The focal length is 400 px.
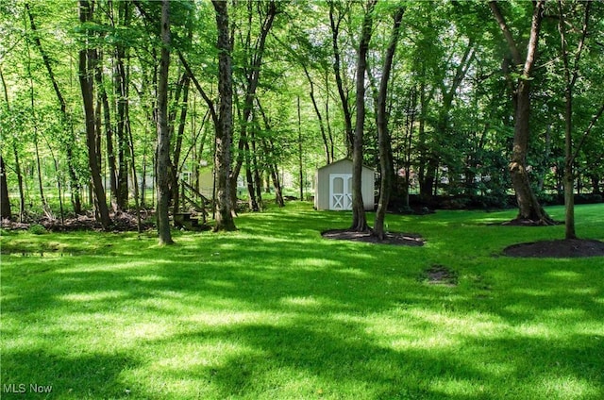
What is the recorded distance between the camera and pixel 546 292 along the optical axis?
5.14 meters

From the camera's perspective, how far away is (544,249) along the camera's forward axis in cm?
759

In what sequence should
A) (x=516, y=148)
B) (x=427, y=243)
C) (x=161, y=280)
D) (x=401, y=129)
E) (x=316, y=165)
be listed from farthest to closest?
1. (x=316, y=165)
2. (x=401, y=129)
3. (x=516, y=148)
4. (x=427, y=243)
5. (x=161, y=280)

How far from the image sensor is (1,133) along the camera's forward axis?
10.8 m

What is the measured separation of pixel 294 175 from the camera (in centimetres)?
3272

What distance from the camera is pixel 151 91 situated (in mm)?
13305

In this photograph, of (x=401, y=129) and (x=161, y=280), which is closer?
(x=161, y=280)

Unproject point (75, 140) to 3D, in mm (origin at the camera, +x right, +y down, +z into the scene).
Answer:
(-6978, -1850, 12391)

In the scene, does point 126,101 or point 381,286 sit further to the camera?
point 126,101

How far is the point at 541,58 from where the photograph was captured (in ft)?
41.1

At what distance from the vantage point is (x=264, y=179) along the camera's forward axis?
1553 inches

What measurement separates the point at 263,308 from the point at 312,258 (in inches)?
118

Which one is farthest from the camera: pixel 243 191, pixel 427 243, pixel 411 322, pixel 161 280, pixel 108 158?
pixel 243 191

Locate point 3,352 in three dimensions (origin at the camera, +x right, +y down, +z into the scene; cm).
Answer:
(-241, 123, 324)

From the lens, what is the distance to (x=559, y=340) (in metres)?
3.68

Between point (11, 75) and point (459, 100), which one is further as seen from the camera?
point (459, 100)

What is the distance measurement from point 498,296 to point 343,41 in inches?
637

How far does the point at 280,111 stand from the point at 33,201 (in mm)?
12656

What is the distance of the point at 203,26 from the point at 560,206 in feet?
65.7

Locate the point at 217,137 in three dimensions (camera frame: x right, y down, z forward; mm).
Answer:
(-2353, -1748, 11180)

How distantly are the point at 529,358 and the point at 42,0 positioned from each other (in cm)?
1419

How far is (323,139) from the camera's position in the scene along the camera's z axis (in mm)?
27016

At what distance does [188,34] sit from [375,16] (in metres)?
5.11
